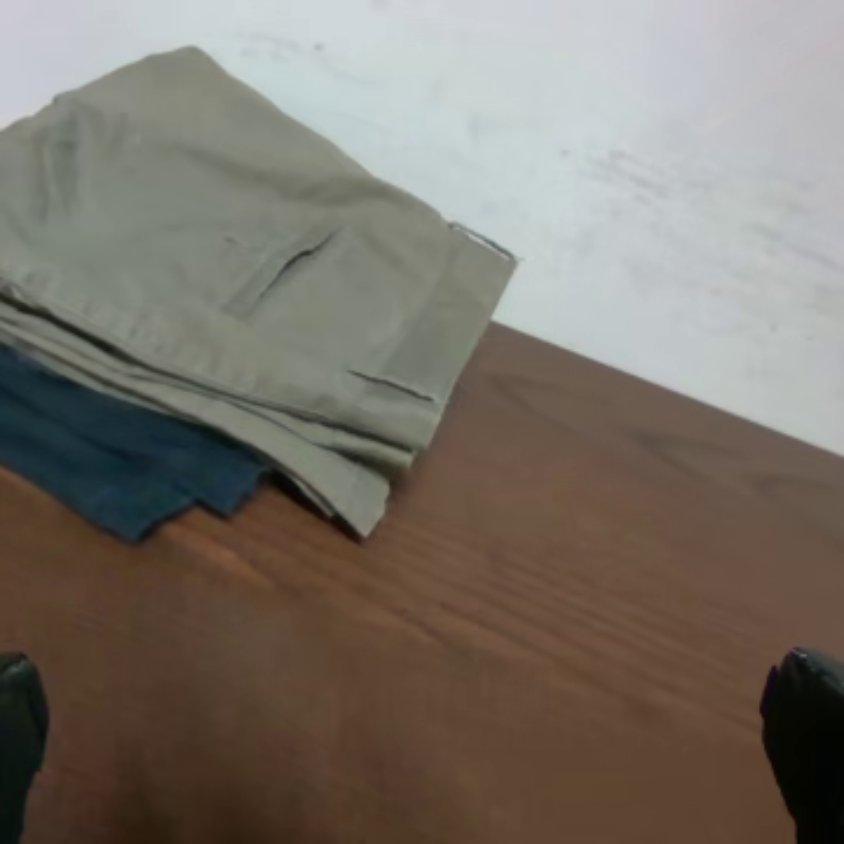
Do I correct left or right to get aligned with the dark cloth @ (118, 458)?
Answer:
Left.
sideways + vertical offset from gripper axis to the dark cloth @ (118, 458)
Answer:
Left: 121 mm, down: 81 mm.
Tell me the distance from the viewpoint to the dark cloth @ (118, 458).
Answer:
318 mm.
